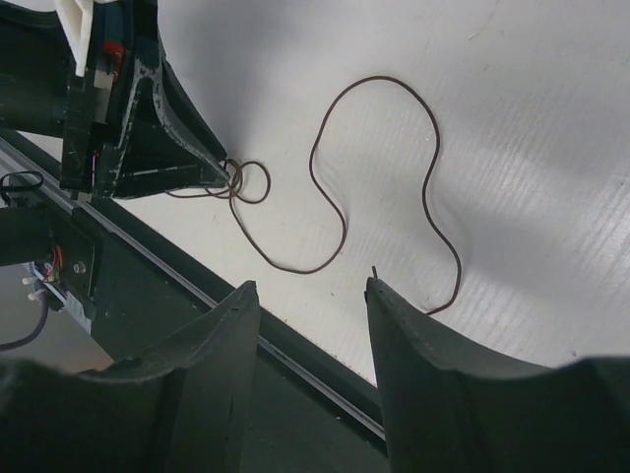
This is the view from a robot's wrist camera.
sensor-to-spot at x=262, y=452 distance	12 inches
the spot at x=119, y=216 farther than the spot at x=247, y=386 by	10 inches
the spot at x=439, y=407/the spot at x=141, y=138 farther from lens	the spot at x=141, y=138
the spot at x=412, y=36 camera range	8 inches
